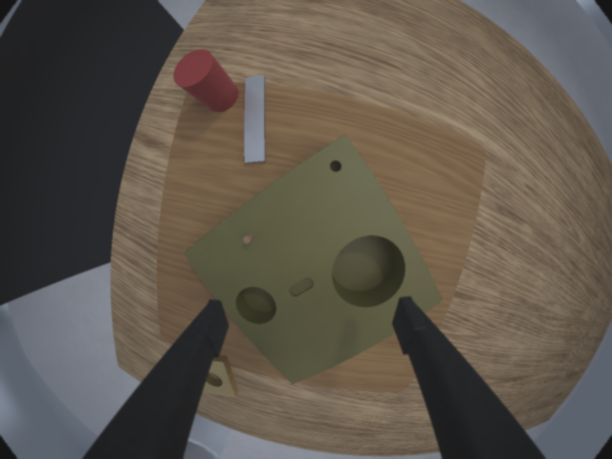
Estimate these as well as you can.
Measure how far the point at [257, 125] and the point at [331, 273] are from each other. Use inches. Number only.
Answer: 5.0
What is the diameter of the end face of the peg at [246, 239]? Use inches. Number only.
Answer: 0.2
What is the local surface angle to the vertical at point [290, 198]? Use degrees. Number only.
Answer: 90
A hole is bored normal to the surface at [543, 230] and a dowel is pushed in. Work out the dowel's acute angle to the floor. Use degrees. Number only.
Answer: 90
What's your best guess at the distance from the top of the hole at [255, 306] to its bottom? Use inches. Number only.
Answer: 0.8
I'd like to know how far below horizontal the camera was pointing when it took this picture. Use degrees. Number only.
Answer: 82
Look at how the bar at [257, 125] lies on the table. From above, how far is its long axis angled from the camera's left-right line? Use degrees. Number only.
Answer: 88
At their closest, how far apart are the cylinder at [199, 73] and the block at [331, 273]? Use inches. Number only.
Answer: 3.3
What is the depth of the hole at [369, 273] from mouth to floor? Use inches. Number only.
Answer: 1.2
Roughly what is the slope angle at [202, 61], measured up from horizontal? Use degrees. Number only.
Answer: 0
